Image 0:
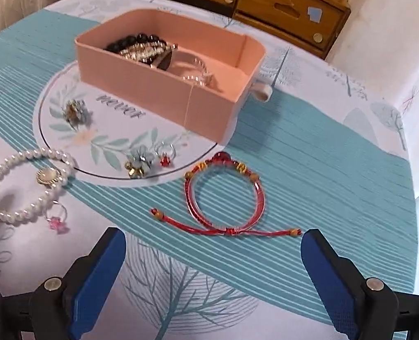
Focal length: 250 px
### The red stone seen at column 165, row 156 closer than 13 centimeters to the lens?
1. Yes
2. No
2.

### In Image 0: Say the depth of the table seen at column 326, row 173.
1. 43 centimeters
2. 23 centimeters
2.

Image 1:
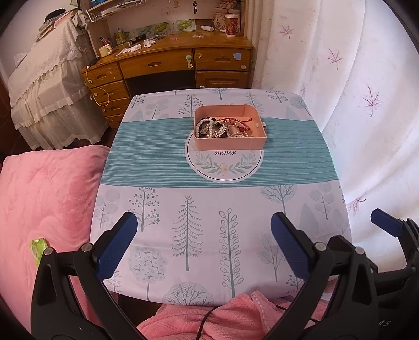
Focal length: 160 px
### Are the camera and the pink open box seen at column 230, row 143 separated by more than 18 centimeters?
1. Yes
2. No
1.

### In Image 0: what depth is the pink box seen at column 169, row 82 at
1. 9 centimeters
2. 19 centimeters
2.

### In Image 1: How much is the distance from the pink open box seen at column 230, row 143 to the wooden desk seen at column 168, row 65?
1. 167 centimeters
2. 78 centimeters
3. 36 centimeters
2.

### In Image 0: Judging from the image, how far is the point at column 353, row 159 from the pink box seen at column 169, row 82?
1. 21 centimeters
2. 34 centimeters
1.

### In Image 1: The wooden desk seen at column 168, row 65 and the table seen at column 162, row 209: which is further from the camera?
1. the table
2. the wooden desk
2.

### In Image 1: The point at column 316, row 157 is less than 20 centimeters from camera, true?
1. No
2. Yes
1.

